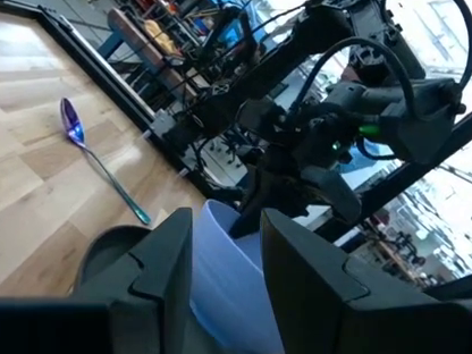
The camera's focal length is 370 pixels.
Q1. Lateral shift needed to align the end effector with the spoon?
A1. left 18.7 centimetres

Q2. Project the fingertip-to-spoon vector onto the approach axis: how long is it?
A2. approximately 39.9 centimetres

